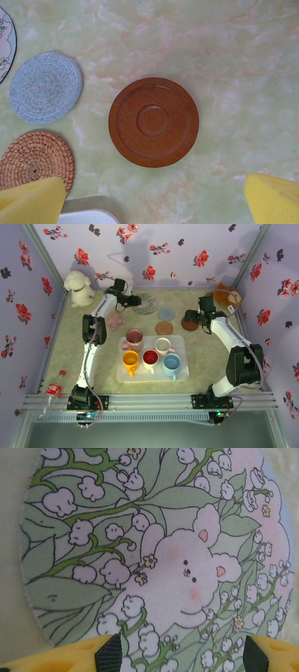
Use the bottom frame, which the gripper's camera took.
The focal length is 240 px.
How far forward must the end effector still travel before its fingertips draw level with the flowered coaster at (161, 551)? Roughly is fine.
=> 4 cm
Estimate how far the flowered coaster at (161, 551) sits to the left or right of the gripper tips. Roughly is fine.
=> Left: 1 cm
